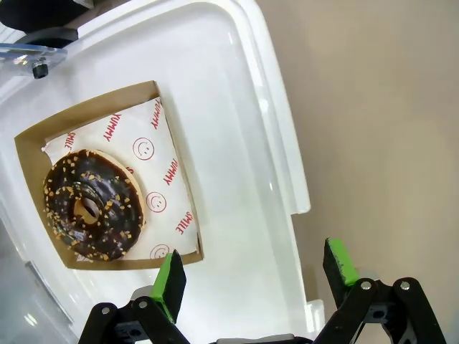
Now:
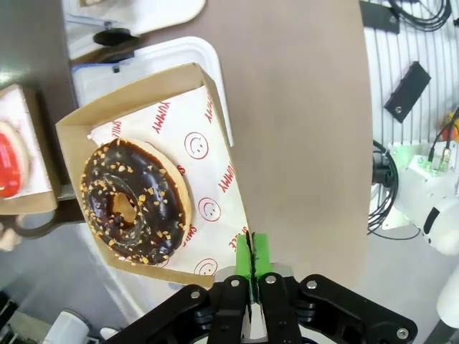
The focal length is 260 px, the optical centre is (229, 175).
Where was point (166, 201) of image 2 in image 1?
moved
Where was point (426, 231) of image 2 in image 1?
out of view
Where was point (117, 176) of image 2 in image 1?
moved
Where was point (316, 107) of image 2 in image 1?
[433, 115]
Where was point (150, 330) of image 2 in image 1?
on the gripper
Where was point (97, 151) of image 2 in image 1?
moved
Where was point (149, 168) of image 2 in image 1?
moved
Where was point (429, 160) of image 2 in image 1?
out of view
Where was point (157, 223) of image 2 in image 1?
moved
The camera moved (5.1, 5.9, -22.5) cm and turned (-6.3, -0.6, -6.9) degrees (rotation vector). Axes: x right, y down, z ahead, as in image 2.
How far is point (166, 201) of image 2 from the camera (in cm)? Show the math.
In image 1: it moved, so can't triangulate
Estimated depth ≈ 14.6 cm
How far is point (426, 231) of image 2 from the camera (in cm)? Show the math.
In image 1: out of view, so can't triangulate
Estimated depth ≈ 42.0 cm
